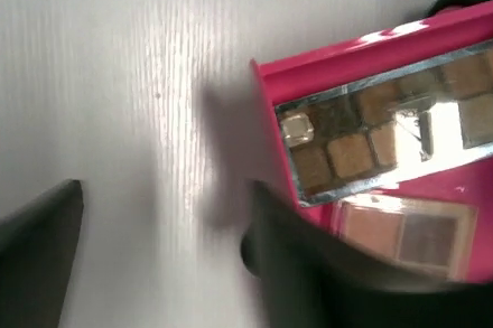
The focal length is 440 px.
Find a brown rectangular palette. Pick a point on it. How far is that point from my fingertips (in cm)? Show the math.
Where the fingertips would meet: at (166, 191), depth ≈ 14.9 cm
Brown rectangular palette: at (457, 108), depth ≈ 20.5 cm
Forward = object depth - fingertip depth = 20.5 - 14.9 = 5.6 cm
Right of the fingertips ≈ 13.4 cm
Down from the fingertips ≈ -3.3 cm
Straight-line distance = sqrt(forward^2 + right^2 + down^2) = sqrt(5.6^2 + 13.4^2 + (-3.3)^2) = 14.9 cm
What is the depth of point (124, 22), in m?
0.252
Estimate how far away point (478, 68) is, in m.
0.206
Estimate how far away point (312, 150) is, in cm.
21.1
